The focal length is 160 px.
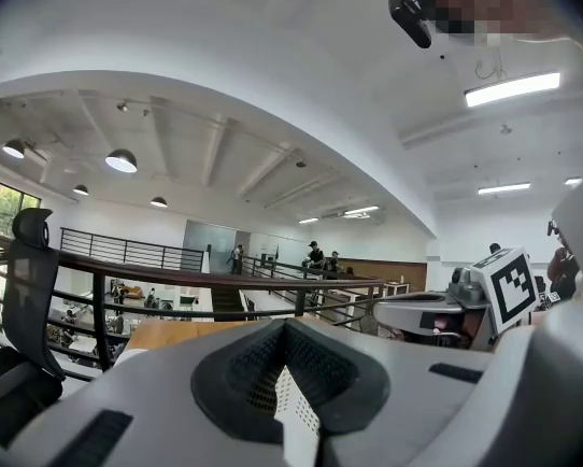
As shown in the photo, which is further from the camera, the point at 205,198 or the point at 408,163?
the point at 205,198

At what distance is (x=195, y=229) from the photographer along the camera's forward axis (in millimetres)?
5759

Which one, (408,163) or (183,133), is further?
(183,133)

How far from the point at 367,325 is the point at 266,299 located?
3.231 m

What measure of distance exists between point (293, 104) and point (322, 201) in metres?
4.912

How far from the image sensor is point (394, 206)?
7.719ft

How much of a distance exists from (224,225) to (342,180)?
15.252ft

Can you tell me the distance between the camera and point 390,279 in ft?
15.224

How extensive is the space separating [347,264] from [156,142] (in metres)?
6.877

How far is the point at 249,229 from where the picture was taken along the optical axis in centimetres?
664.2

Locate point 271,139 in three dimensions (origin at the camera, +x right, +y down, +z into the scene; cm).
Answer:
(-41.8, -207.9, 329.3)

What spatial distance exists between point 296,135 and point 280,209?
5810 mm

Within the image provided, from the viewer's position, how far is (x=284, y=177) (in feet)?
15.539

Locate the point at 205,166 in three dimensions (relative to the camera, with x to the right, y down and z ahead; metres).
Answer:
(-2.669, -2.154, 4.555)

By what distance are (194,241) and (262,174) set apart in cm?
375.2

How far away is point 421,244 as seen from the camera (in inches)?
166.87

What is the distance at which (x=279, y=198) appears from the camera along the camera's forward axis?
5.975 metres

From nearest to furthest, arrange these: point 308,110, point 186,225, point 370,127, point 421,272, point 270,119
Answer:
point 270,119
point 308,110
point 370,127
point 421,272
point 186,225

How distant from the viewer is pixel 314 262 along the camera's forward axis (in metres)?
4.638

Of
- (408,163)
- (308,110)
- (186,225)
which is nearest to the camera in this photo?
(308,110)

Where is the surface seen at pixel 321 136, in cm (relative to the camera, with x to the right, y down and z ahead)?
(26.6, -85.8, 131.2)

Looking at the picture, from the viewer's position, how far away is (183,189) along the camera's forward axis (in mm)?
5376

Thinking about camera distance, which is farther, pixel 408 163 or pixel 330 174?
pixel 330 174
